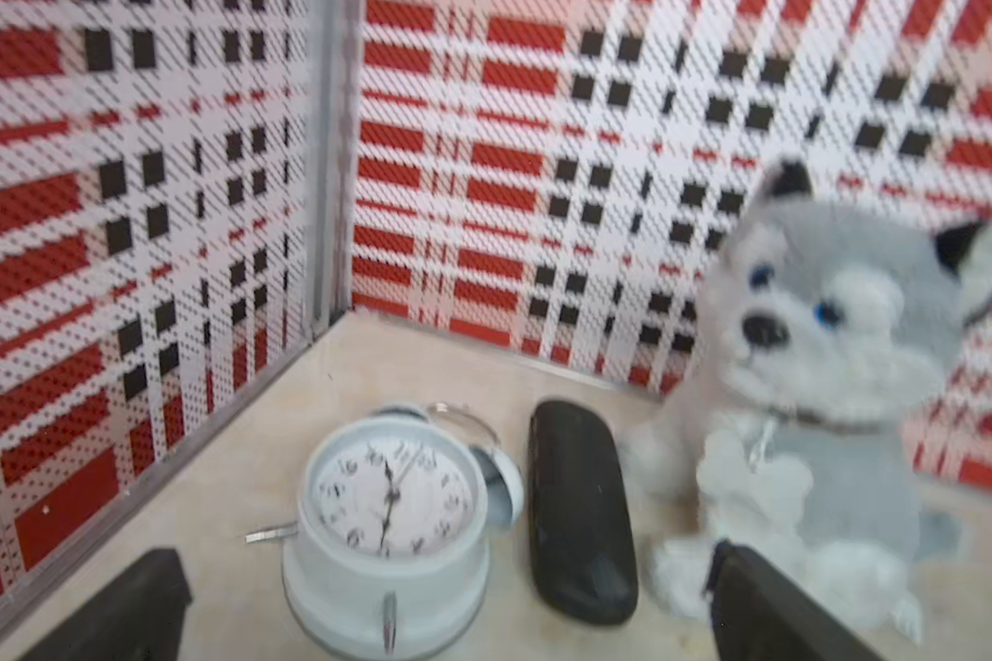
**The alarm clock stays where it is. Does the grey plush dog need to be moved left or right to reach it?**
Left

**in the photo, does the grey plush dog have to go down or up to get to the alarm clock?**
Down

